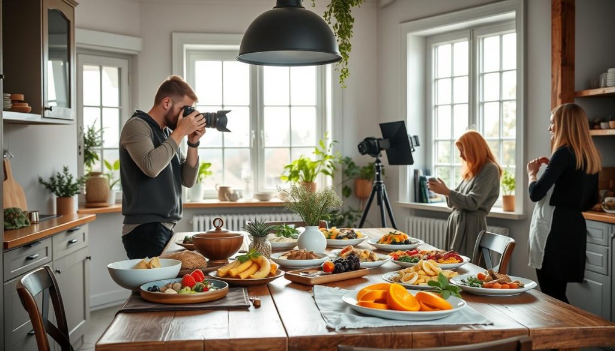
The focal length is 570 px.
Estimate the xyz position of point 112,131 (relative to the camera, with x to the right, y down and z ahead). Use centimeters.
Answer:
(-176, -40, 520)

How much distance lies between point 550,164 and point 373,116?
2.54 metres

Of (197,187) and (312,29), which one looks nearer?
(312,29)

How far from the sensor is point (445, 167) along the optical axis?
17.5 ft

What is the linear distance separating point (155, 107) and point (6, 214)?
105cm

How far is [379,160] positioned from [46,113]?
2.59 m

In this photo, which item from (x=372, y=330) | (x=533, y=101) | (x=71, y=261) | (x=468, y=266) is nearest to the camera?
(x=372, y=330)

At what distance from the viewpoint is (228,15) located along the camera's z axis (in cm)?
538

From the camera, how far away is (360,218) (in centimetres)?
557

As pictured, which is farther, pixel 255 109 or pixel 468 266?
pixel 255 109

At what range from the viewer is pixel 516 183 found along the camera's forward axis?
446cm

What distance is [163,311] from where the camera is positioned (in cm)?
167

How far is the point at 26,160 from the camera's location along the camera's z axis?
147 inches

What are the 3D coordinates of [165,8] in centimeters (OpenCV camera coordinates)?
(-131, -154, 529)

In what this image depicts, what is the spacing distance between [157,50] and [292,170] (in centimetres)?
167

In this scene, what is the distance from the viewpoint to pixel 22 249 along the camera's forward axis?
286 centimetres

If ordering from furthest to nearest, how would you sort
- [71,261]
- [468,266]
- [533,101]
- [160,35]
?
[160,35] > [533,101] > [71,261] > [468,266]

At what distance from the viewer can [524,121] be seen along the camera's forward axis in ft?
14.4

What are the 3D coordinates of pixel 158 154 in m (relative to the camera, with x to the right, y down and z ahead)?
(-0.68, -0.10, 2.63)

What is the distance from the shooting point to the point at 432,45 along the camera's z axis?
5336 mm

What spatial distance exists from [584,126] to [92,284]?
3.99m

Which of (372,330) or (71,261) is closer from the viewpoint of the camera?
(372,330)

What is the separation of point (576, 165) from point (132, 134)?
2.42 metres
